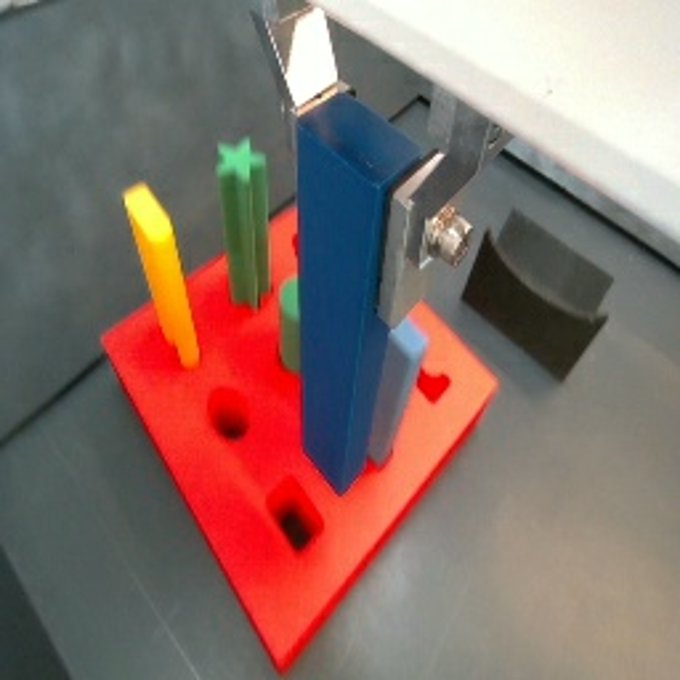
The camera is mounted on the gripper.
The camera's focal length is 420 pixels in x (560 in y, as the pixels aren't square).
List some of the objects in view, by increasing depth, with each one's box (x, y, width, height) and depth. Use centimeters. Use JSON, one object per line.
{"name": "yellow peg", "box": [122, 183, 77, 186], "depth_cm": 24.9}
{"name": "green star-shaped peg", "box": [215, 138, 56, 170], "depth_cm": 27.9}
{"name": "green cylinder peg", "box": [279, 276, 21, 96], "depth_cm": 29.9}
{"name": "red board with holes", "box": [104, 210, 393, 459], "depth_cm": 35.3}
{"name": "black curved block", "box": [462, 212, 152, 168], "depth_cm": 39.1}

